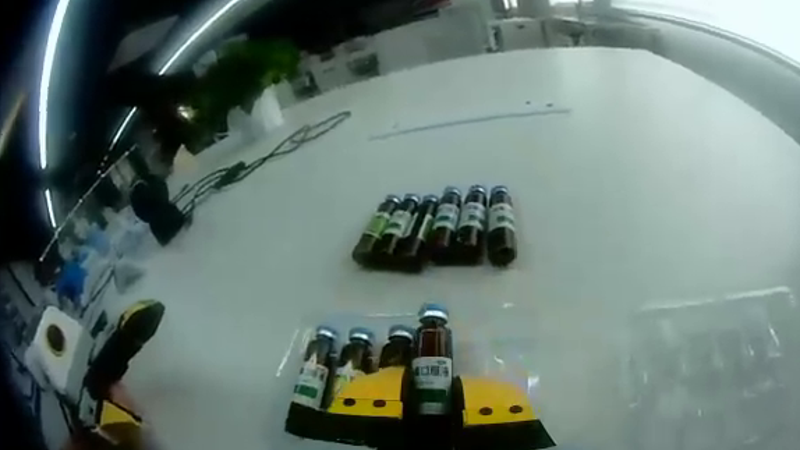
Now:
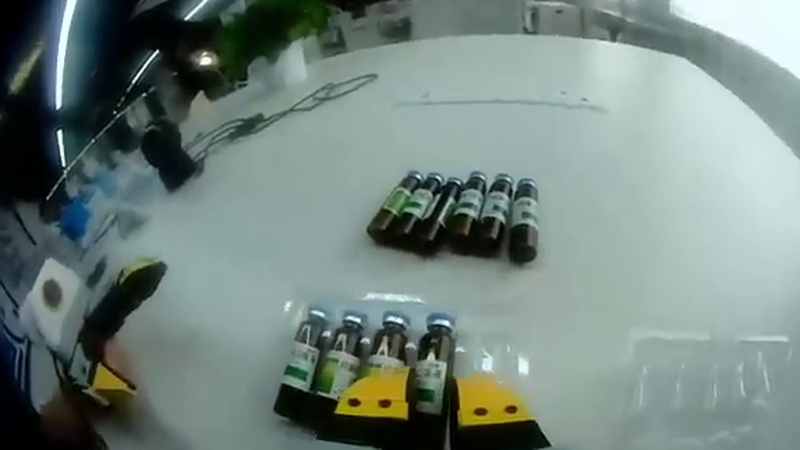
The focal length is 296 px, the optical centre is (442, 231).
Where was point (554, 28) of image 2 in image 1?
[517, 44]
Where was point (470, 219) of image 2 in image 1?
[448, 231]
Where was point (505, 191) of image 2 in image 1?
[479, 201]
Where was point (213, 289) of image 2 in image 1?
[212, 329]
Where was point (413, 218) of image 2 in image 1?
[394, 238]
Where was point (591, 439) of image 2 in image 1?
[602, 422]
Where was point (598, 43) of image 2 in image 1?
[559, 50]
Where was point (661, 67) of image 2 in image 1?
[623, 62]
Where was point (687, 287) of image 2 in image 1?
[675, 259]
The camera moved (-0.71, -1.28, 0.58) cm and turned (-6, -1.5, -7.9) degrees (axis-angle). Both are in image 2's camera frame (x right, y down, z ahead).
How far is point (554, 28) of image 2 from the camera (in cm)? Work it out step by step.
Match in image 1: (517, 44)
Lens distortion: too large to triangulate
Depth by eye ≈ 205.0 cm
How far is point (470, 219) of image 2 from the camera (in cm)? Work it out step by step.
Match in image 1: (448, 231)
Lens distortion: small
Without the rotation = (448, 231) rotated by (6, 1.5, 7.9) degrees = (458, 201)
Parallax in y = 201 - 219 = -18 px
Pixels from centre = 201 - 231 = -30 px
Depth = (focal length * move down - pixels from centre * move ahead) / parallax = (296 * (-1.28) - (-30) * 0.58) / (-18) = (-378.88 - (-17.4)) / (-18) = -361.48 / (-18) = 20.1 cm
